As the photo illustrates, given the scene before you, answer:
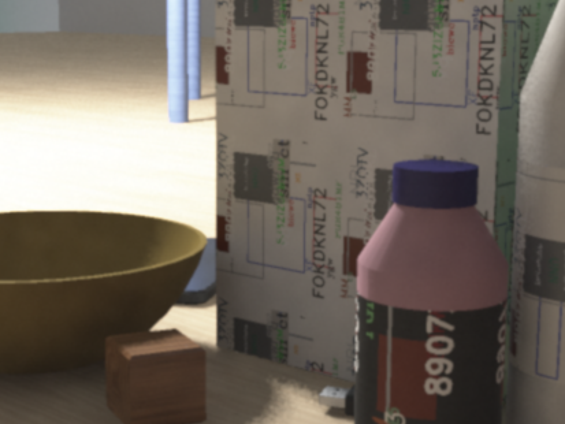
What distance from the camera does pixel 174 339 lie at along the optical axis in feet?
1.57

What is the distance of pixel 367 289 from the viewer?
40.9cm

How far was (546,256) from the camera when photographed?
1.326ft

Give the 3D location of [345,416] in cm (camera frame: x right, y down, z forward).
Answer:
(2.6, 8.5, 48.6)

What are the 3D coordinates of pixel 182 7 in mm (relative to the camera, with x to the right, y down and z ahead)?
(-135, -277, 1579)

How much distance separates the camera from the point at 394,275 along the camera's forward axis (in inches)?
15.68

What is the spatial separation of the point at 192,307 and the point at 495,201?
0.24 m

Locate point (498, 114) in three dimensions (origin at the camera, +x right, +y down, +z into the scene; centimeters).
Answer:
(8.5, -3.9, 46.3)

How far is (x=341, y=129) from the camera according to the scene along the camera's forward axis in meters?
0.51

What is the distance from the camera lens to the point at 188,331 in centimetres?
60.6

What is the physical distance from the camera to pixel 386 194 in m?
0.50

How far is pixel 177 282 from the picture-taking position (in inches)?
20.96

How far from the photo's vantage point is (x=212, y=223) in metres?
0.90
